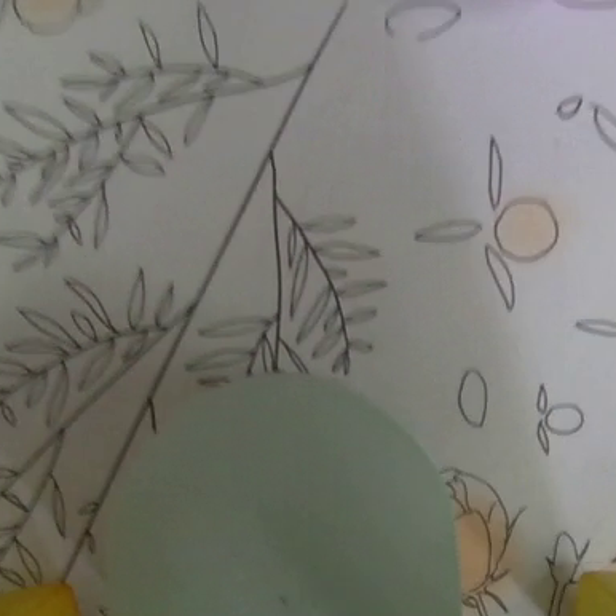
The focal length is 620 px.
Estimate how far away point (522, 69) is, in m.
0.089
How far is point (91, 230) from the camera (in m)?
0.091
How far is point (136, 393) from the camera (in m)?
0.093
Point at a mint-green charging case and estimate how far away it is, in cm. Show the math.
Pixel: (284, 610)
Edge pixels: (109, 570), (455, 570)
Size in pixels = 455 − 109 = 346 px
Physical size ≈ 3.9 cm
Distance = focal length × physical size / size in pixels = 620 × 3.9 / 346 = 7.0 cm
